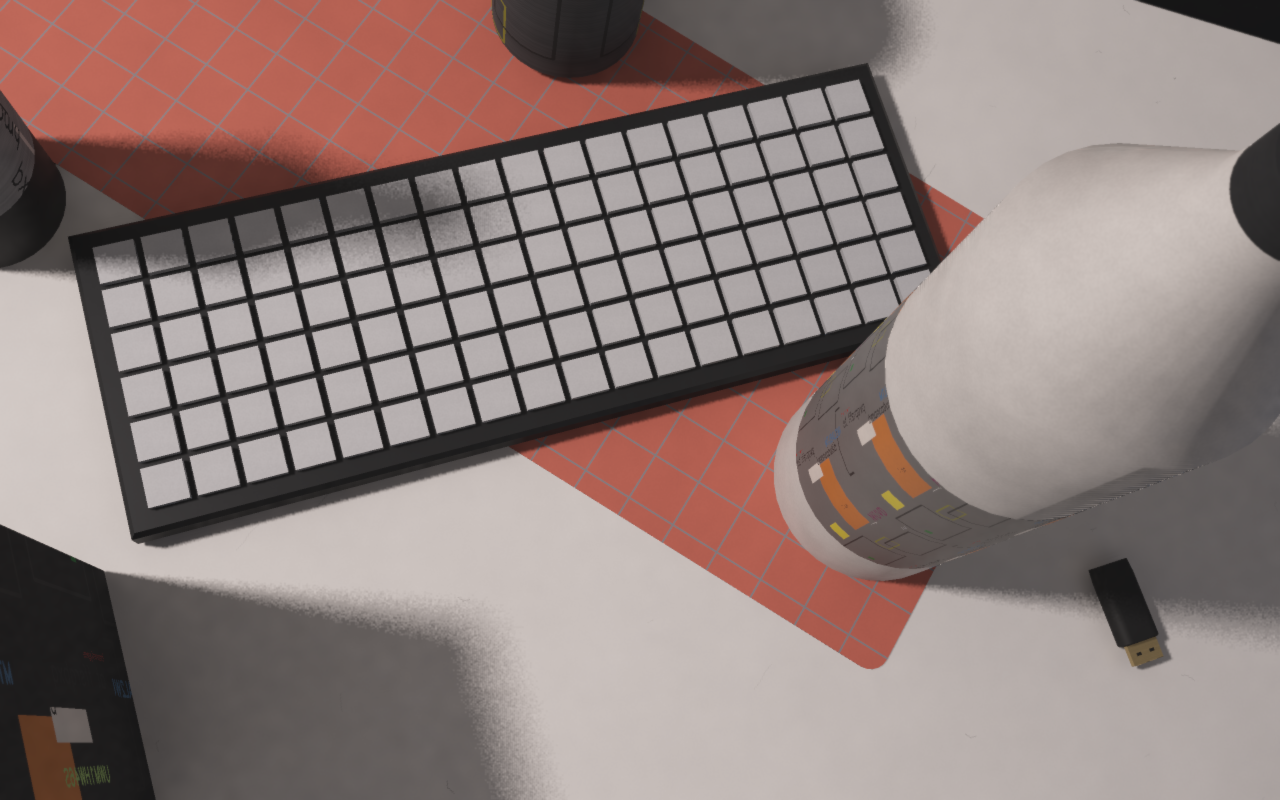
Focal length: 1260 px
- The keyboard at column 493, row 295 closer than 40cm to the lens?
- nope
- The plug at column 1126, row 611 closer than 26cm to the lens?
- nope
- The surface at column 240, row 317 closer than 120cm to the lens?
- yep
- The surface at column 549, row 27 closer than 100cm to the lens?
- yep
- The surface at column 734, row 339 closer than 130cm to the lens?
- yep
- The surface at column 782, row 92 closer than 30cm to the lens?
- nope
